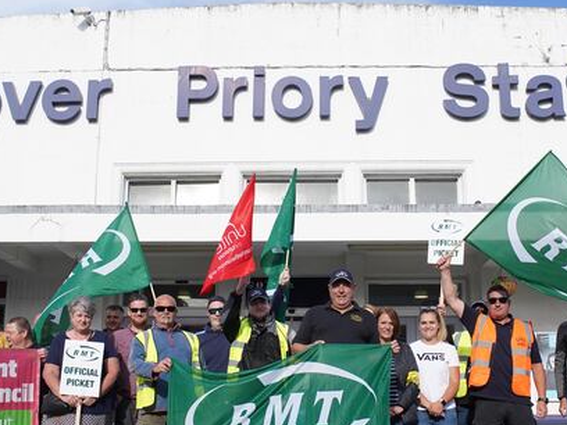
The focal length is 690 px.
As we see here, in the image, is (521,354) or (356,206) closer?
(521,354)

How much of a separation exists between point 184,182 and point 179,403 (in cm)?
738

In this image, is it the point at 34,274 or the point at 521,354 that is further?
the point at 34,274

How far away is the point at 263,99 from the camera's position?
40.0ft

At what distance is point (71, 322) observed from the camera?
6187mm

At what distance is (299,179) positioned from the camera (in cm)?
1217

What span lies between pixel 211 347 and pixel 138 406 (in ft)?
2.65

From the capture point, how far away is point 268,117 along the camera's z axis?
478 inches

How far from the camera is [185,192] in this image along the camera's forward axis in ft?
40.2

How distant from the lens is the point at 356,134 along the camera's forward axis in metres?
12.0

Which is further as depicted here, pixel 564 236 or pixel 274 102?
pixel 274 102

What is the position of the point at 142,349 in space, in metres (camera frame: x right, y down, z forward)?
(-1.21, 1.17, 5.82)

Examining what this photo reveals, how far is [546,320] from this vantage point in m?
11.0

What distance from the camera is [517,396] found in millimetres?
5527

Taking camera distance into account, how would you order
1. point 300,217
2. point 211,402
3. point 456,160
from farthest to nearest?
point 456,160, point 300,217, point 211,402

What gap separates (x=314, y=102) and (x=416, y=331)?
435 centimetres

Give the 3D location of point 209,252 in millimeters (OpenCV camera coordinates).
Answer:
(-1214, 653, 11224)

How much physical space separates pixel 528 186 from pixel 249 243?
263 cm

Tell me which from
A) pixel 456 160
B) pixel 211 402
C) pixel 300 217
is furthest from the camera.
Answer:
pixel 456 160

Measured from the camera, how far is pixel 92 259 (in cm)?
672

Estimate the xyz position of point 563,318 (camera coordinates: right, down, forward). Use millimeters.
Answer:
(4566, 1732, 11012)

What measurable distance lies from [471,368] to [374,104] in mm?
7102

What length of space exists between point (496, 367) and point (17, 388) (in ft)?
13.9
